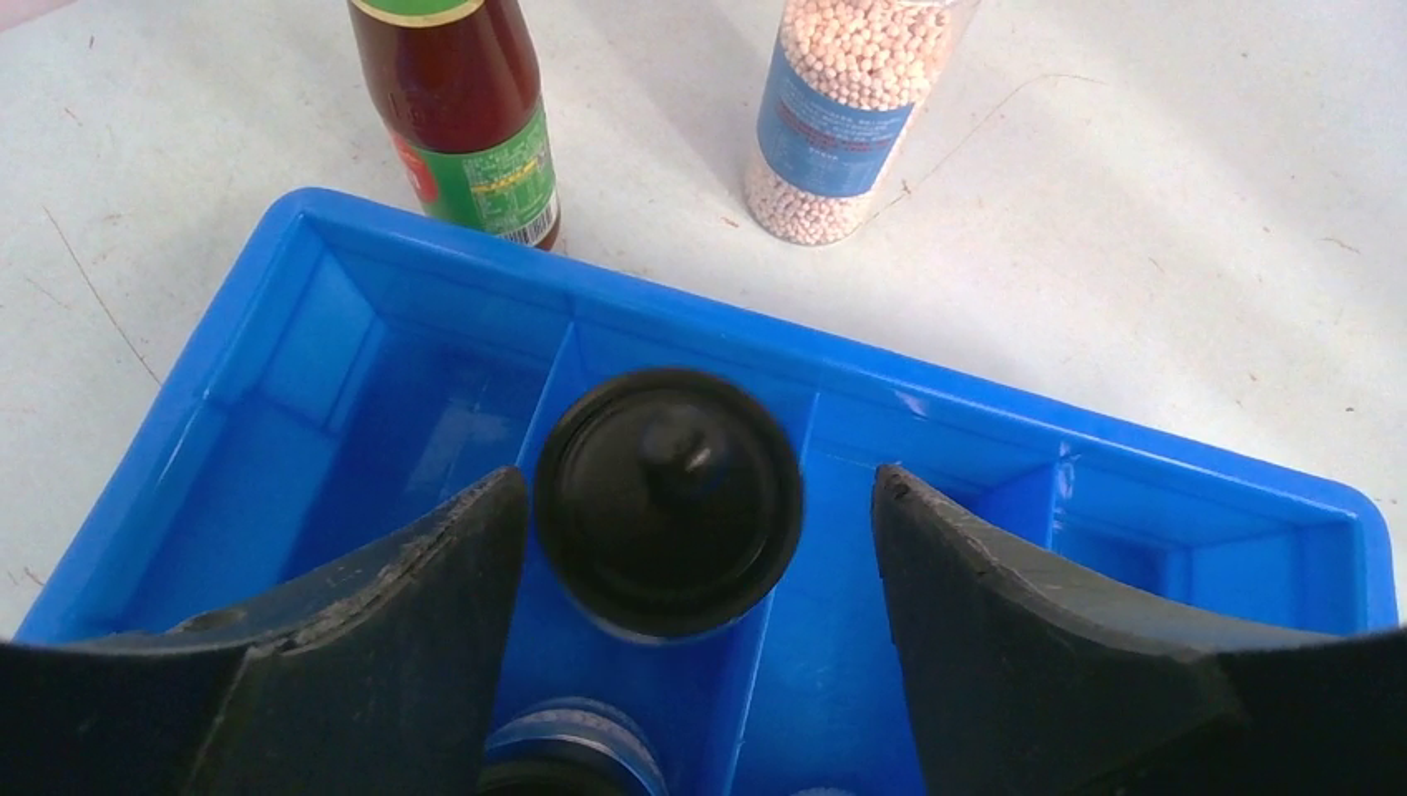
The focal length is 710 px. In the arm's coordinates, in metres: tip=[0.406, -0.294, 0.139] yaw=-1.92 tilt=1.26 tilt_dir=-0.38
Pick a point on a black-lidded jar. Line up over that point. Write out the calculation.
Black-lidded jar: pixel (666, 488)
Going straight down, the gripper lands at: (696, 493)
Offset right in the image ≈ -0.007 m
Offset up in the image ≈ 0.001 m
Image right, in the arm's axes = (cos(yaw), sin(yaw)) = (cos(-1.92), sin(-1.92)) = (-0.342, -0.940)
Image up, in the arm's axes = (-sin(yaw), cos(yaw)) = (0.940, -0.342)
Move = offset right * image right + offset up * image up = -0.007 * (-0.342, -0.940) + 0.001 * (0.940, -0.342) = (0.003, 0.006) m
Goal = tip + move = (0.406, -0.294) + (0.003, 0.006) = (0.409, -0.288) m
Length of the move = sqrt(0.003^2 + 0.006^2) = 0.007 m
Already lined up (within 0.02 m)? 0.007 < 0.02, so yes
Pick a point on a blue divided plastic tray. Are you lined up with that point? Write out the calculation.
Blue divided plastic tray: pixel (397, 347)
Going straight down, the gripper lands at: (696, 493)
Offset right in the image ≈ -0.108 m
Offset up in the image ≈ 0.082 m
Image right, in the arm's axes = (cos(yaw), sin(yaw)) = (cos(-1.92), sin(-1.92)) = (-0.342, -0.940)
Image up, in the arm's axes = (-sin(yaw), cos(yaw)) = (0.940, -0.342)
Move = offset right * image right + offset up * image up = -0.108 * (-0.342, -0.940) + 0.082 * (0.940, -0.342) = (0.114, 0.073) m
Goal = tip + move = (0.406, -0.294) + (0.114, 0.073) = (0.520, -0.221) m
Length of the move = sqrt(0.114^2 + 0.073^2) = 0.135 m
Lined up (within 0.02 m)? 0.135 >= 0.02, so no
